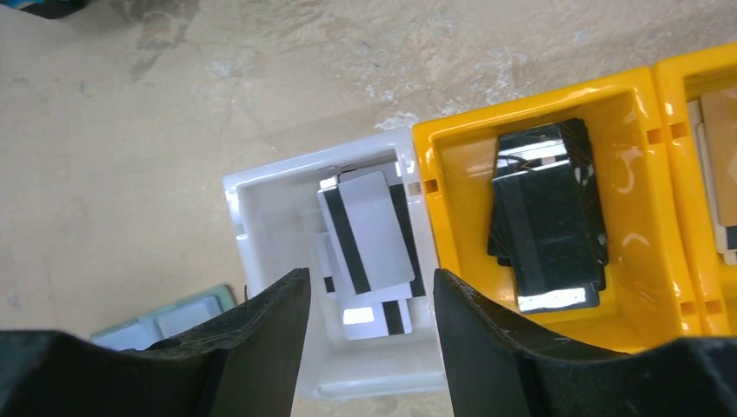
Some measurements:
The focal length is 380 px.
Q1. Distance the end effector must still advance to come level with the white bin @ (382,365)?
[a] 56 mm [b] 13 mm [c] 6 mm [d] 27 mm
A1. d

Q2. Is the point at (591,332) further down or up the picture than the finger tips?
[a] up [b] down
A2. b

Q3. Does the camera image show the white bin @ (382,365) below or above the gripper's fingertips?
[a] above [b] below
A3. b

